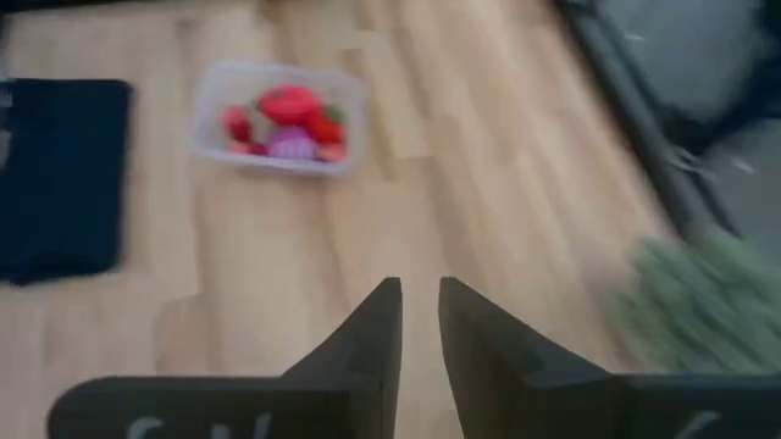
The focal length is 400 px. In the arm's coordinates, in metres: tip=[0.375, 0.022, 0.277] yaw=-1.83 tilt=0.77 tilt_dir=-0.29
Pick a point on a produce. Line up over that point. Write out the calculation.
Produce: at (287, 122)
Spot straight below the gripper: (389, 363)
Error right in the picture ≈ -0.112 m
Error up in the picture ≈ 0.240 m
Picture right, in the arm's axes = (cos(yaw), sin(yaw)) = (cos(-1.83), sin(-1.83)) = (-0.256, -0.967)
Picture up, in the arm's axes = (-sin(yaw), cos(yaw)) = (0.967, -0.256)
Move = error right · picture right + error up · picture up = -0.112 · (-0.256, -0.967) + 0.240 · (0.967, -0.256) = (0.261, 0.047) m
Target = tip + move = (0.375, 0.022) + (0.261, 0.047) = (0.636, 0.069) m
Length of the move = √(0.261² + 0.047²) = 0.265 m
Lined up before moving (within 0.02 m)? 0.265 ≥ 0.02, so no
